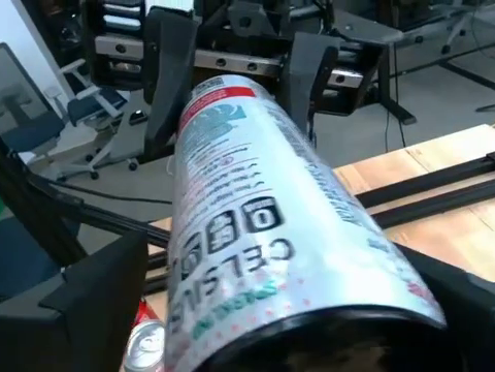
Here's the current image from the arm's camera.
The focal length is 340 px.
For a person standing where the camera is and facing the same way, which hand, right or left, is nearer to the can at pixel (144, 351)?
Answer: Left
Moving from the tall silver-and-teal canned beverage at pixel (255, 213) to the can at pixel (144, 351), does the horizontal pixel coordinate increase?
Answer: No
Suppose a leash fixed at the camera lets a toy go as far as the can at pixel (144, 351) at most. Could the toy get to the tall silver-and-teal canned beverage at pixel (255, 213)?
Answer: Yes
If pixels are streamed from the bottom row upward, does the can at pixel (144, 351) arrive before the tall silver-and-teal canned beverage at pixel (255, 213)?
Answer: Yes
